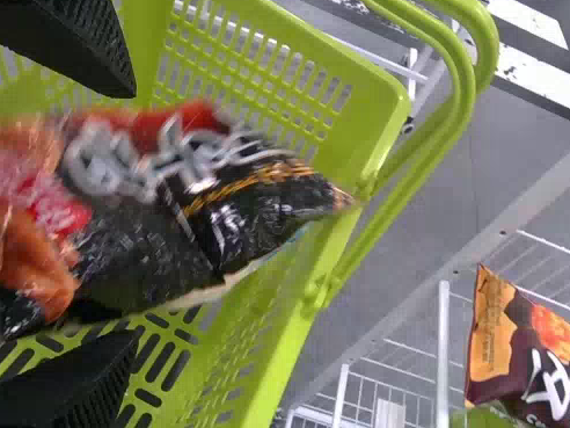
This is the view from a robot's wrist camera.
The image puts pixel (307, 314) at a depth of 229 millimetres.
From the lens, the green basket at pixel (378, 87) is about 364 millimetres away.
In this photo, of pixel (400, 218) and pixel (283, 29), the one closer to the camera is pixel (283, 29).
The depth of pixel (323, 12) is 2062 millimetres.
